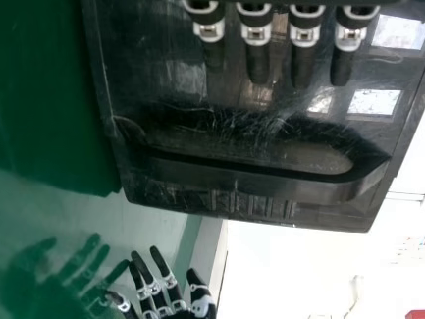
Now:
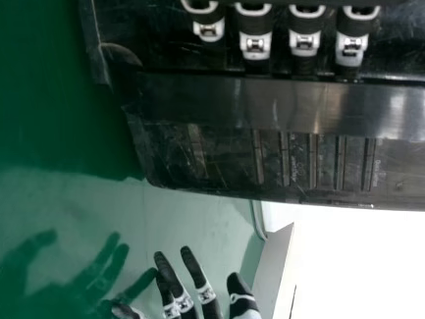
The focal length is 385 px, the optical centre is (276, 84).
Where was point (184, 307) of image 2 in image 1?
[154, 291]
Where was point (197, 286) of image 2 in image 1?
[163, 275]
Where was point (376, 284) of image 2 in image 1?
[299, 251]
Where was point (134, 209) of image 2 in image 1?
[113, 218]
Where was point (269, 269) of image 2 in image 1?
[206, 237]
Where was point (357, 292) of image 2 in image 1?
[282, 258]
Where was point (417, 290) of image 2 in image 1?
[334, 258]
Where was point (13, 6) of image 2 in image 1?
[36, 112]
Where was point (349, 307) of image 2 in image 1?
[275, 270]
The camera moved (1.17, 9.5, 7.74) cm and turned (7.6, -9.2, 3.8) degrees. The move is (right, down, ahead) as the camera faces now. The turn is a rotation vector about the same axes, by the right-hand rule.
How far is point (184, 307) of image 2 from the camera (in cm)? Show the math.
Same point in image 1: (154, 291)
Lens distortion: too large to triangulate
Depth: about 25.7 cm
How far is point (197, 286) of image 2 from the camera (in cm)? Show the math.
Same point in image 1: (163, 275)
Lens distortion: too large to triangulate
Depth: about 26.5 cm
